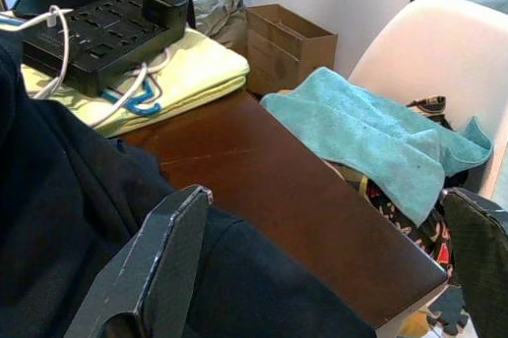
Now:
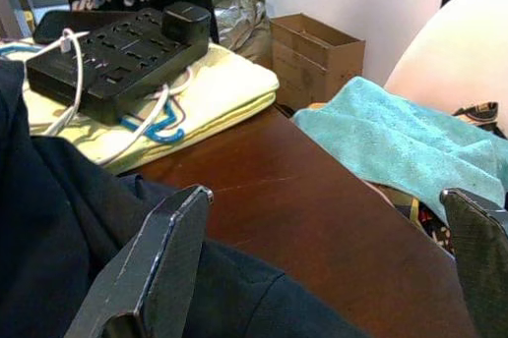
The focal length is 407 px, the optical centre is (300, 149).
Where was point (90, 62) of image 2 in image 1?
[74, 37]
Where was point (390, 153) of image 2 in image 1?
[345, 136]
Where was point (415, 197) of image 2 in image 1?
[365, 175]
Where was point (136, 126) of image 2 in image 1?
[116, 99]
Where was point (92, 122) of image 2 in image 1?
[75, 93]
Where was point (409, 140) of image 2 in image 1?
[363, 125]
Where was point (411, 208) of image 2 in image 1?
[360, 184]
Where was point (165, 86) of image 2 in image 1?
[144, 65]
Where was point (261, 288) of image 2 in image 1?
[222, 228]
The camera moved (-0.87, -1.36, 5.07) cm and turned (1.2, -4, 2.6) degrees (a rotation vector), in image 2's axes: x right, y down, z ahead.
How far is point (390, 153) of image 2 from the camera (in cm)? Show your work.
Match in image 1: (345, 136)
Lens distortion: small
Corrected for the turn = (345, 136) rotated by (-1.2, 4, -2.6) degrees = (374, 142)
Parallax in x = 374 - 390 = -16 px
Pixels from centre = 374 - 300 = 74 px
Depth = (focal length * move right - pixels from centre * move ahead) / parallax = (407 * (-0.87) - 74 * 5.07) / (-16) = (-354.09 - 375.18) / (-16) = -729.27 / (-16) = 45.6 cm
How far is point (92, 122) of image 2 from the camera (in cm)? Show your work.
Match in image 1: (75, 93)
Lens distortion: small
Corrected for the turn = (75, 93) rotated by (-1.2, 4, -2.6) degrees = (109, 113)
Parallax in x = 109 - 92 = 17 px
Pixels from centre = 109 - 300 = -191 px
Depth = (focal length * move right - pixels from centre * move ahead) / parallax = (407 * (-0.87) - (-191) * 5.07) / 17 = (-354.09 - (-968.37)) / 17 = 614.28 / 17 = 36.1 cm
